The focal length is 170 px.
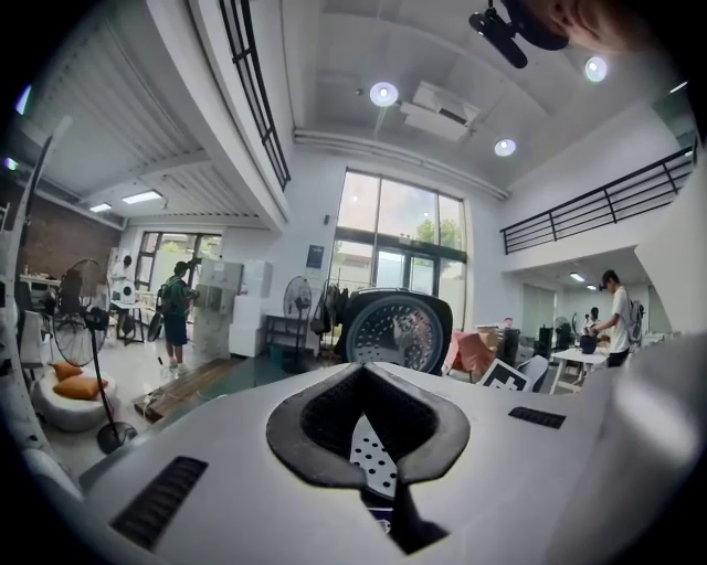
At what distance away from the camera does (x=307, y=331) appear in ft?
10.191

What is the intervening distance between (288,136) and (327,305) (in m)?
3.805

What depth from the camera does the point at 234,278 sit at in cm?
258.4

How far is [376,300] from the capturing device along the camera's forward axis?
35.8cm

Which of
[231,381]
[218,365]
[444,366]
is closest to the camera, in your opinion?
[231,381]

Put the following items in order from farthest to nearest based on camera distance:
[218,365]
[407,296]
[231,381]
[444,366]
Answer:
[444,366]
[218,365]
[231,381]
[407,296]

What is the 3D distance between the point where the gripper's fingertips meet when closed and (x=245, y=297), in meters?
3.104

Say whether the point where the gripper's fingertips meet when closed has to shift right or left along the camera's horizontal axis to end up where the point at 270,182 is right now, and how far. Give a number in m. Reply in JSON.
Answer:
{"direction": "left", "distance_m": 1.289}

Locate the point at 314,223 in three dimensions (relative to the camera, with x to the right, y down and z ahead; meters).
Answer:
(-0.955, -1.243, 3.359)

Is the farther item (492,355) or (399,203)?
(399,203)

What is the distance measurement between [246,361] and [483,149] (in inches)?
301.39

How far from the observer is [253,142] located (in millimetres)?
1339

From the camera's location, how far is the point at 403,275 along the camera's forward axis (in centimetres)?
388.8

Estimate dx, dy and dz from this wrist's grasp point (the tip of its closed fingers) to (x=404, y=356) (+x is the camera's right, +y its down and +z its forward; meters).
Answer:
(0.101, 0.127, 0.265)

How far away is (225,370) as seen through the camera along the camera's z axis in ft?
6.702

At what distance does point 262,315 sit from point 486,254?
5594mm

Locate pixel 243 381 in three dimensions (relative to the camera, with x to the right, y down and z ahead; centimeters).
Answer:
(-148.9, 127.9, 170.9)

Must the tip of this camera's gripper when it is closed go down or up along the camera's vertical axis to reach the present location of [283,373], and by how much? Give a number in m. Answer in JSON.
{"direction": "down", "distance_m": 1.267}

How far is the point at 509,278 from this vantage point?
4.114m

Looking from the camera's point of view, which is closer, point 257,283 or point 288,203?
point 257,283

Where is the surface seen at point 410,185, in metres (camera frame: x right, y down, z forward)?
(1.418, -2.695, 4.193)

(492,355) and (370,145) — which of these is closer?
(492,355)

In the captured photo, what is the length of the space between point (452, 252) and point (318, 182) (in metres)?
3.812

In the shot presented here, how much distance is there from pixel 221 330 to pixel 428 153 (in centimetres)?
640.7

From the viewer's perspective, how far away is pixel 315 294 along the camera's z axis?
318.7 cm

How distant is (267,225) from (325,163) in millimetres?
2170

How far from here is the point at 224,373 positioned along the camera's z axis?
1939 millimetres
